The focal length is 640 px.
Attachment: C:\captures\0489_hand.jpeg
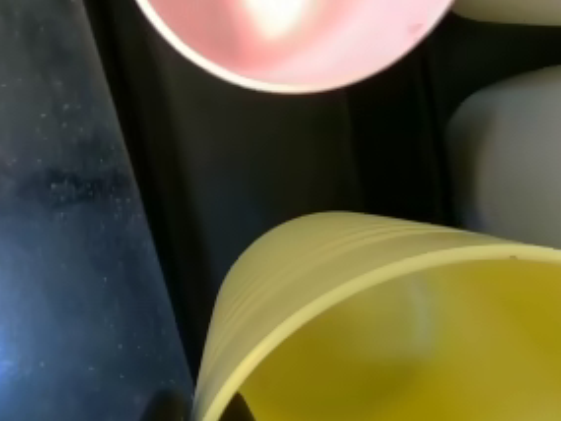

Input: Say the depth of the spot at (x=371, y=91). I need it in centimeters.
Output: ~22.5 cm.
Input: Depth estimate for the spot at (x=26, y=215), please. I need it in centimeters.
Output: ~20.2 cm.
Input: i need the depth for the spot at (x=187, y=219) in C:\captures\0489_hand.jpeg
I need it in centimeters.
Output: ~21.8 cm.
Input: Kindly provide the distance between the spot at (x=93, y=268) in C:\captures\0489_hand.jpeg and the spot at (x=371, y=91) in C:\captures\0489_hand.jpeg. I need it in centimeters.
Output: ~11.1 cm.
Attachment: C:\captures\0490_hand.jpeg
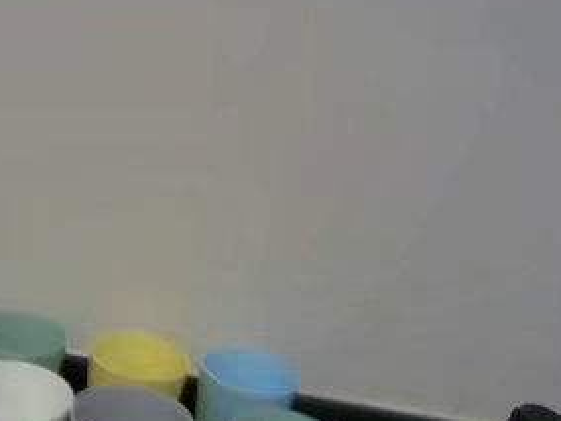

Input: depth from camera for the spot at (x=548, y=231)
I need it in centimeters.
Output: ~55.2 cm.
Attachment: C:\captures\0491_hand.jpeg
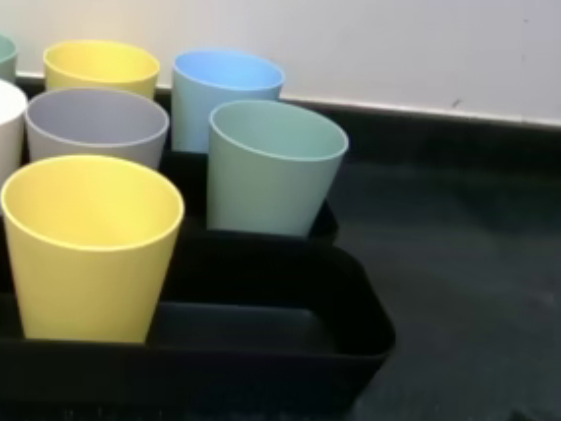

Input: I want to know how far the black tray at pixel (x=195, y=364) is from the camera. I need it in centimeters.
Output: ~26.1 cm.
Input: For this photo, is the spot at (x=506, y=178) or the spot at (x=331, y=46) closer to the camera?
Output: The spot at (x=331, y=46).
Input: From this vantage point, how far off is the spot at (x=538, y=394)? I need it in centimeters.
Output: ~34.5 cm.
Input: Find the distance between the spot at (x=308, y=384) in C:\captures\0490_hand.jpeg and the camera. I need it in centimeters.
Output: ~54.2 cm.
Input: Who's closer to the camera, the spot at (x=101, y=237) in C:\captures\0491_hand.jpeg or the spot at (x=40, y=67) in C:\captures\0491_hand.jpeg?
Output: The spot at (x=101, y=237) in C:\captures\0491_hand.jpeg.
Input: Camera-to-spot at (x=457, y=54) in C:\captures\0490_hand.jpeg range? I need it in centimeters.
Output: ~50.9 cm.
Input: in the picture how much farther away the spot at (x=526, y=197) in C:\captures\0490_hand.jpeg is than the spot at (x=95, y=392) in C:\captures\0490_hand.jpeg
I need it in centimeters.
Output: ~16.6 cm.
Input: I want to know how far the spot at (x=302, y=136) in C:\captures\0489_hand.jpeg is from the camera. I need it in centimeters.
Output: ~22.5 cm.
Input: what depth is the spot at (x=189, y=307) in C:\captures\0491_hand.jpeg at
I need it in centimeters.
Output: ~34.2 cm.
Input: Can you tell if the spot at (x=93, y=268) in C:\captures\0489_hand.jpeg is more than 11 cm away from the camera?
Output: Yes.
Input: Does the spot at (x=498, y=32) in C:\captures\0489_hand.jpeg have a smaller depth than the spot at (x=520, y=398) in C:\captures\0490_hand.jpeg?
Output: Yes.
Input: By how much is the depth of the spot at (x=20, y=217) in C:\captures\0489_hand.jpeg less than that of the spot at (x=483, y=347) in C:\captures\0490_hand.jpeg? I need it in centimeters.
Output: 36.2 cm.
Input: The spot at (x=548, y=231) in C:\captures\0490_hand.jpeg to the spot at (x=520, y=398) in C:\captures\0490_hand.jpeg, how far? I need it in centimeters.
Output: ~14.7 cm.
